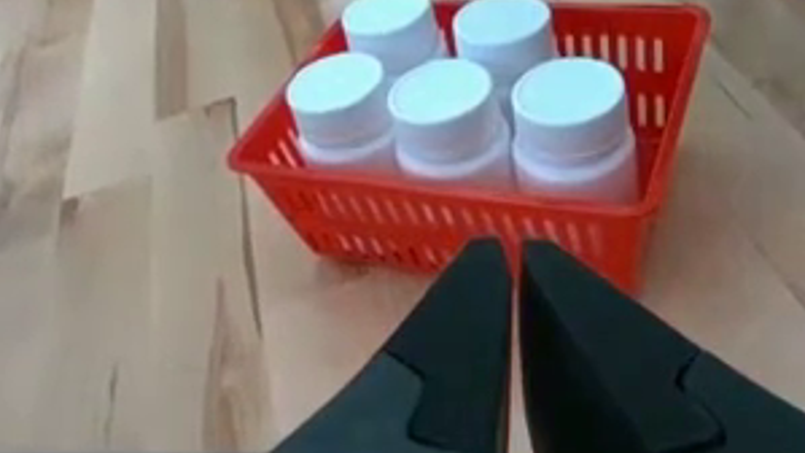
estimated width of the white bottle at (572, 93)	0.036 m
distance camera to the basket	0.303 m
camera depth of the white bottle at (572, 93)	0.274 m
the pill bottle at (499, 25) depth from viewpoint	0.312 m
